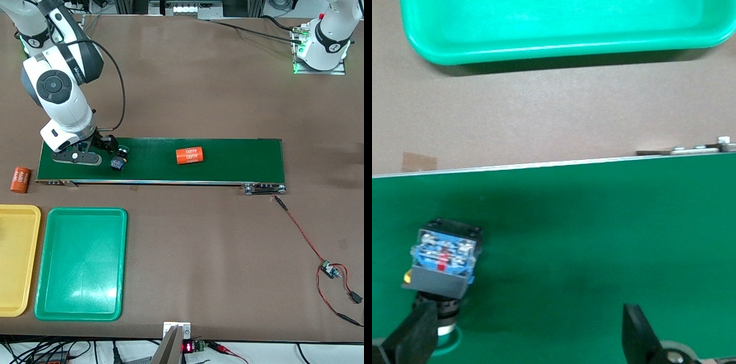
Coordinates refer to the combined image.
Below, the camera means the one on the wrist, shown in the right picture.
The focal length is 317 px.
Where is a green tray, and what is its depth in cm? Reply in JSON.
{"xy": [568, 33], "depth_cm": 25.4}
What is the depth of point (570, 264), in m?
0.213
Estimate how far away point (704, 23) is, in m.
0.249
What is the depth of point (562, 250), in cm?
21.2
